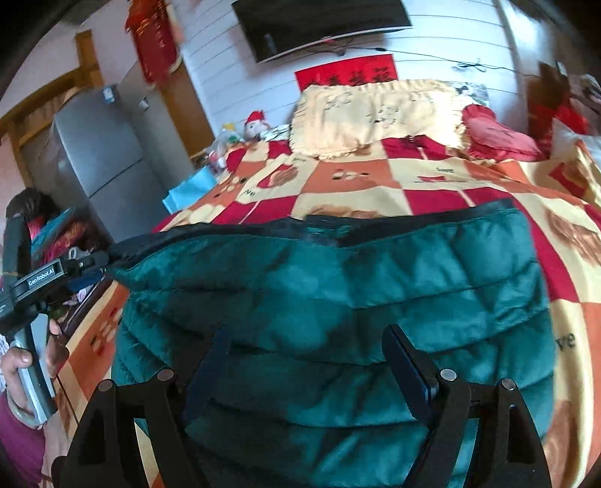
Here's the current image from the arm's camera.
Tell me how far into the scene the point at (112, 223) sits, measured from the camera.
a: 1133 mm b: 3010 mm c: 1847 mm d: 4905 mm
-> a
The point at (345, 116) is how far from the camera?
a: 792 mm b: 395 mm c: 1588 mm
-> a
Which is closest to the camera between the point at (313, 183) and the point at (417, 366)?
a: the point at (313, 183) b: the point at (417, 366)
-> b
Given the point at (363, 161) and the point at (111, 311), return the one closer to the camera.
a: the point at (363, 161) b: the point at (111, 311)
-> b
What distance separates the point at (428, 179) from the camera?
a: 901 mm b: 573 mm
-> b
